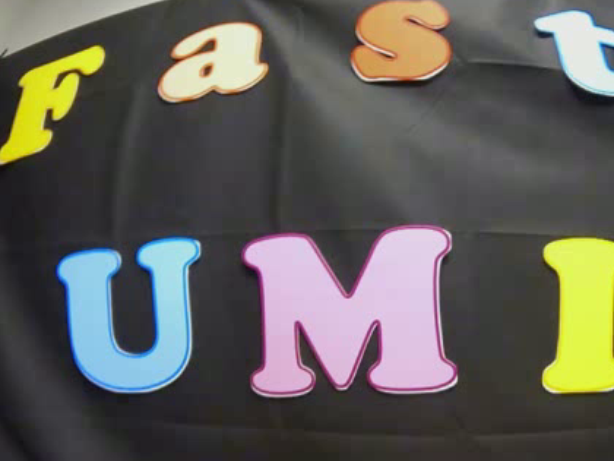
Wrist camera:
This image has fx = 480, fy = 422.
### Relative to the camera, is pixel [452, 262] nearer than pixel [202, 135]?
yes

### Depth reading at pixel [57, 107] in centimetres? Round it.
It's about 95 cm away.

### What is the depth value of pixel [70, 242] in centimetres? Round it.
I'd say 88 cm.

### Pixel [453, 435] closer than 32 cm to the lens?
no

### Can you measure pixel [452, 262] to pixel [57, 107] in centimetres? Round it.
I'd say 95 cm.

